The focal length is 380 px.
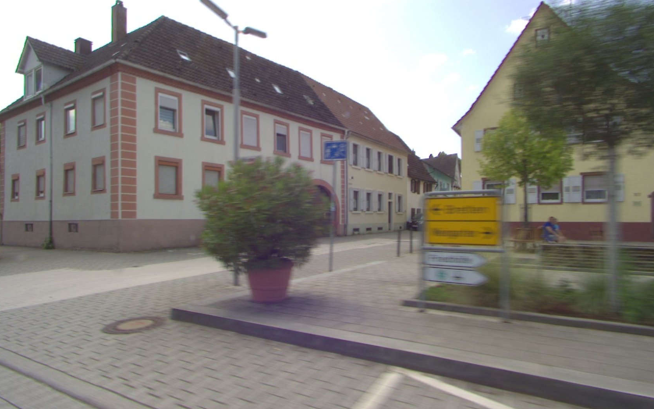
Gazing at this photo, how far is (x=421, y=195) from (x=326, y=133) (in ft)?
58.1

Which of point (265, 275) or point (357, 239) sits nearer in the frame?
point (265, 275)

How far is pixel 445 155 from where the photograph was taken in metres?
71.4

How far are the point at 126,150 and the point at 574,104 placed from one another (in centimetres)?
1479

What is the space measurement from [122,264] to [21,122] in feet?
48.6

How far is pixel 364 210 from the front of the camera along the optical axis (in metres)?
28.2

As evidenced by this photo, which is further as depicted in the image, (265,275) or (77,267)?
(77,267)

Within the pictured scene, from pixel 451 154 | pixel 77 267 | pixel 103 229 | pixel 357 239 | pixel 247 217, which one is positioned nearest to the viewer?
pixel 247 217

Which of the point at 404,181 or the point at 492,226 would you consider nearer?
the point at 492,226

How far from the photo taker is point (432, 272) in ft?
16.5

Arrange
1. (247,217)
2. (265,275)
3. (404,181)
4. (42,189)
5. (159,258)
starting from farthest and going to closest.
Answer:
(404,181), (42,189), (159,258), (265,275), (247,217)

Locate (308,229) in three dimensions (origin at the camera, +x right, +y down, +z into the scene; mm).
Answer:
(-270, 349, 5479)

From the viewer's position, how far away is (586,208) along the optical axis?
68.3 ft

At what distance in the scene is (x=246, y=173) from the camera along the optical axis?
5.46 metres

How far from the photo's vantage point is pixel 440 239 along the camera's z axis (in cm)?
500

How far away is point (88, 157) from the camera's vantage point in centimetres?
1611

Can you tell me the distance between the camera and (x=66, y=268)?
10.6 meters

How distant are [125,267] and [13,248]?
1099cm

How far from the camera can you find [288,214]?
516cm

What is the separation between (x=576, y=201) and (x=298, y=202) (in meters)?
20.7

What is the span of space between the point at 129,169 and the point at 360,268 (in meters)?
10.4

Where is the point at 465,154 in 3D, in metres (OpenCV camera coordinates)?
(8.47, -2.92, 23.93)

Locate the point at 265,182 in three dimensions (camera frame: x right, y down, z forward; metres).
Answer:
(-0.89, -0.30, 5.48)
